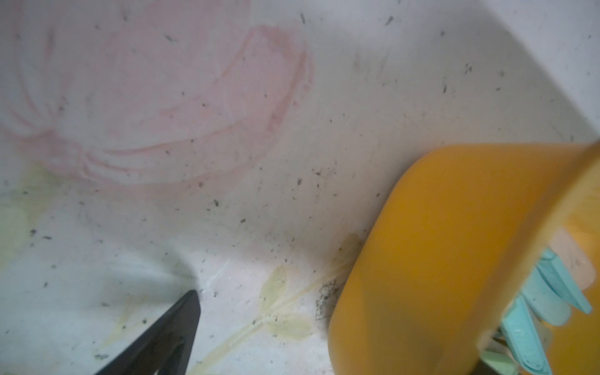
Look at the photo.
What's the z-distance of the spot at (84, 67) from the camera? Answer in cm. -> 7.1 centimetres or so.
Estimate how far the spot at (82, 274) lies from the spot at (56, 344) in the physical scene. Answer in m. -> ~0.032 metres
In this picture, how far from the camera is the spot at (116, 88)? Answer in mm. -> Its depth is about 75 millimetres.
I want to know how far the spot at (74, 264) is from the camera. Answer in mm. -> I'd estimate 83 millimetres.
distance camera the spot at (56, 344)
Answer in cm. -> 8.8 centimetres or so.
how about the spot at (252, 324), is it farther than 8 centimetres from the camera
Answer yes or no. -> Yes
